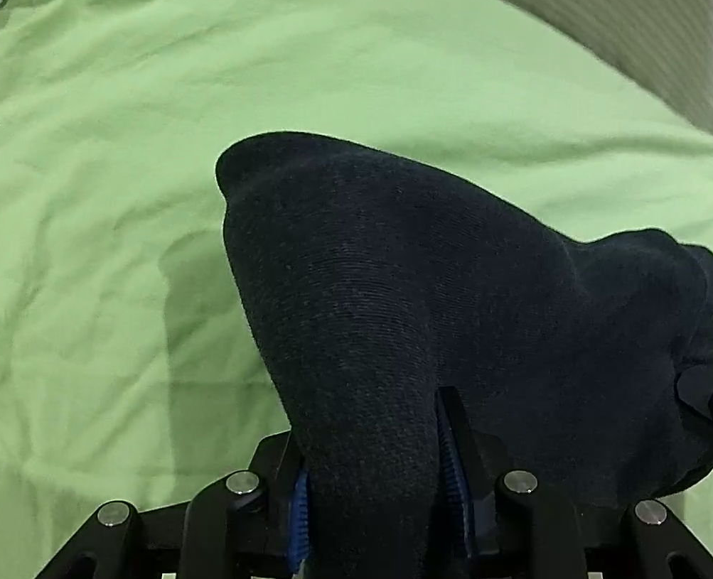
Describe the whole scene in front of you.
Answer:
Your gripper's jaws are closed on a dark, soft piece of cloth that bulges up and drapes off to the right. Beneath it is a slightly wrinkled light green sheet, and a greyish-brown striped surface shows in the top right corner.
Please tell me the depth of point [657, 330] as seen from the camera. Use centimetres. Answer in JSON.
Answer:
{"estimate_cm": 16.3}
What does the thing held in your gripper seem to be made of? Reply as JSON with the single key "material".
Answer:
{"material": "knit fabric"}
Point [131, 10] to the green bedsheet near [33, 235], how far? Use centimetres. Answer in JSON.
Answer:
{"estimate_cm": 16.3}
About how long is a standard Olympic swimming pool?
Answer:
A standard Olympic swimming pool is 50 metres long.
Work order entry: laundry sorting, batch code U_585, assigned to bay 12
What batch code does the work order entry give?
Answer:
The batch code is U_585.
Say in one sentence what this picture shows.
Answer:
A black gripper is holding a piece of dark fabric above a light green cloth surface.
